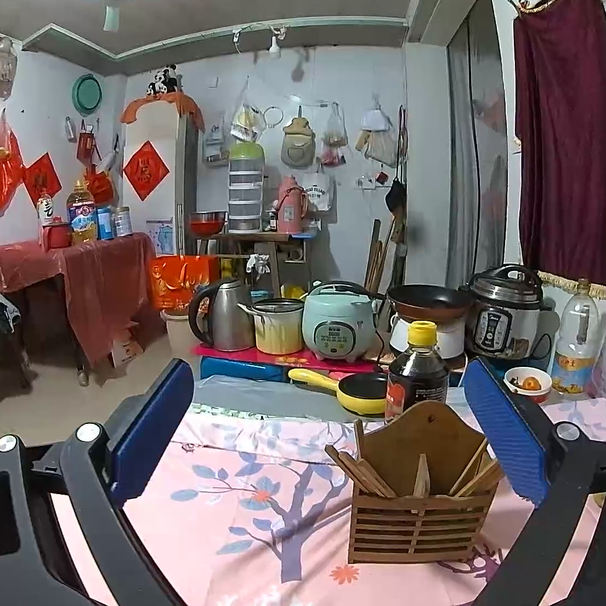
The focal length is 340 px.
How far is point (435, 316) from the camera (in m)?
0.861
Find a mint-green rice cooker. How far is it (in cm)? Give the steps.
Pixel: (338, 310)
Opposite edges: (335, 358), (344, 282)
Apparent size = sqrt((344 - 335)^2 + (358 - 282)^2) = 77 px
Real size: about 22.4 cm
Depth = focal length * real size / apparent size = 340 * 22.4 / 77 = 98.9 cm
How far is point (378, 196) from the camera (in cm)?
240.2
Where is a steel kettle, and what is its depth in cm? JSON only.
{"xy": [228, 329], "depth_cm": 101.0}
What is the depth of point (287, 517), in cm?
34.4
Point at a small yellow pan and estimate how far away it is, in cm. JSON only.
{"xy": [360, 391], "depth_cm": 69.3}
